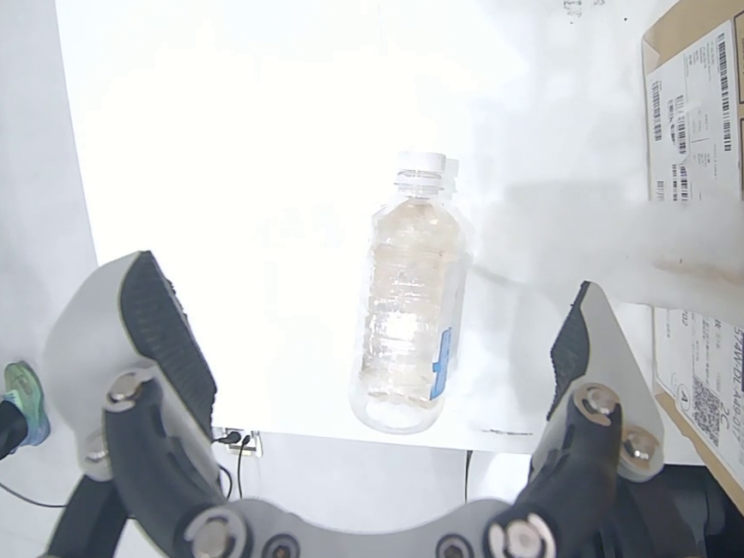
I'm wondering whether the bottle is less wide than 0.1 m.
A. Yes
B. No

A

How much does the bottle measure along its longest side?
A. 0.181 m
B. 0.088 m
C. 0.043 m

A

